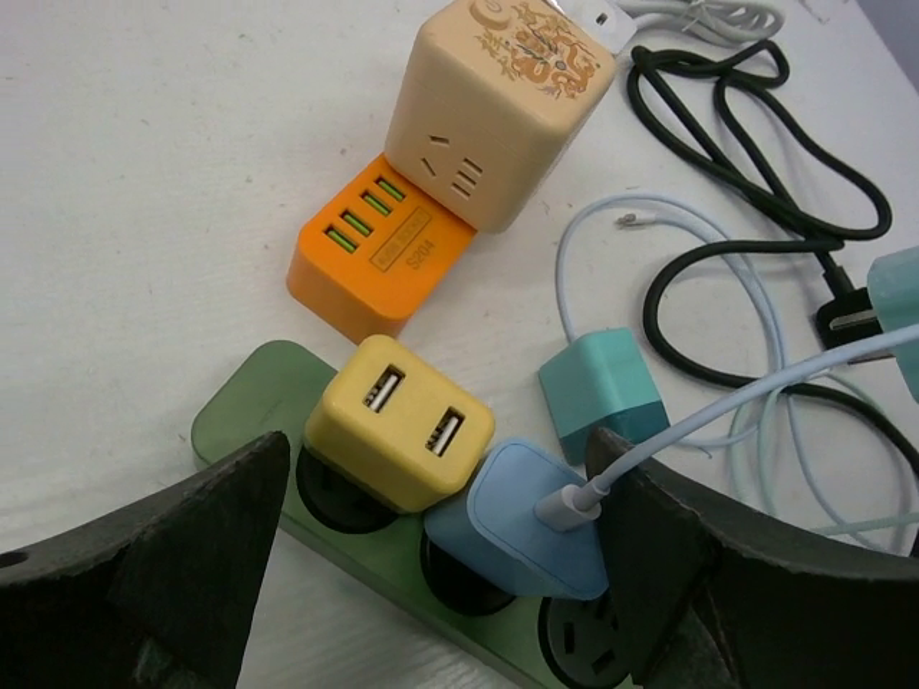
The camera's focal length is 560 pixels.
After a horizontal flip of this frame, like a selfie preview, where would the teal USB plug at pixel column 598, row 383 appear: right or left? Answer: Left
If the light blue plug at pixel column 486, row 527 is tapped gently on its left side as the camera sees it, so it shifts a bit, are the green power strip and the light blue plug at pixel column 486, row 527 closer together or further apart afterwards? Answer: Further apart
From the viewpoint of someone looking out from the camera, is the green power strip on their left or right? Answer: Left
To bring the teal USB plug at pixel column 598, row 383 into the middle of the view after focusing on the orange USB hub, should I tell the operator to pan right or left? Answer: Right
